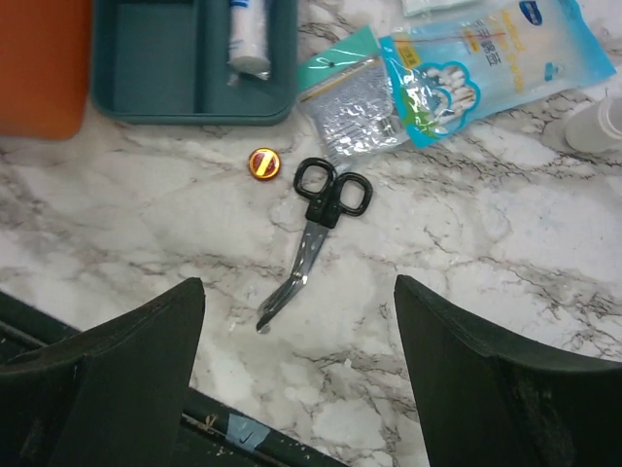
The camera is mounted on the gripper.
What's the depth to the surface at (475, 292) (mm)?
Estimated at 307 mm.

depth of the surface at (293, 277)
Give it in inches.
Somewhere near 12.0 in.

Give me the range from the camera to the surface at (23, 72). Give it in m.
Roughly 0.240 m.

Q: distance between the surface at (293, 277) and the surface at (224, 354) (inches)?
About 3.3 in, straight-line.

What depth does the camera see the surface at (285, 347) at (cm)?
It's roughly 30.6 cm from the lens.

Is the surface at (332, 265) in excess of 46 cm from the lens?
Nope.

